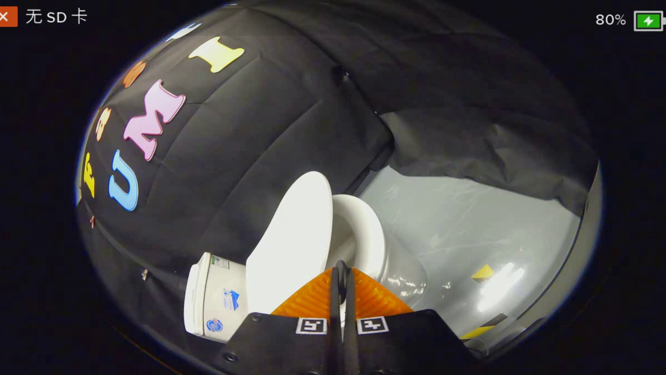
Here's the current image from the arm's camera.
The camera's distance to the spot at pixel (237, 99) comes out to 55 cm.
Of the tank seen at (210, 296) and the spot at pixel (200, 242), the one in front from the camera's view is the tank seen at (210, 296).
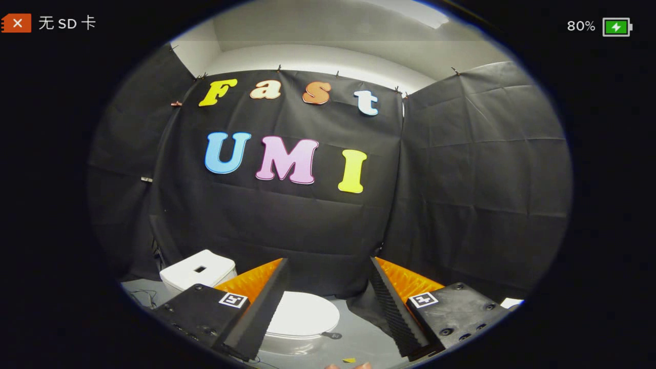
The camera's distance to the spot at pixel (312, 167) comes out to 101 cm.
